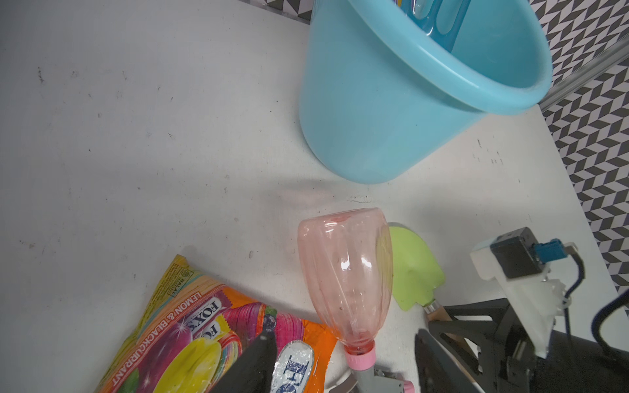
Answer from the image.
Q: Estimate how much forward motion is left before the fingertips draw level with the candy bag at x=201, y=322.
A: 5.4 centimeters.
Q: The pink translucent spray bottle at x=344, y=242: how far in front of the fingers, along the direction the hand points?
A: 9.5 centimeters.
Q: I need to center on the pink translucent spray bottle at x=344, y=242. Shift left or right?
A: Right.
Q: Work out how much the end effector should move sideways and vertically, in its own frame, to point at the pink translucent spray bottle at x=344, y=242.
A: 1.3 centimeters to the right and 2.3 centimeters down.
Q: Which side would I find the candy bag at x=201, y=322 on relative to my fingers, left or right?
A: Left.
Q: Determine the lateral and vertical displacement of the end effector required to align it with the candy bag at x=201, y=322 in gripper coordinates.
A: 10.2 centimeters to the left and 6.6 centimeters down.
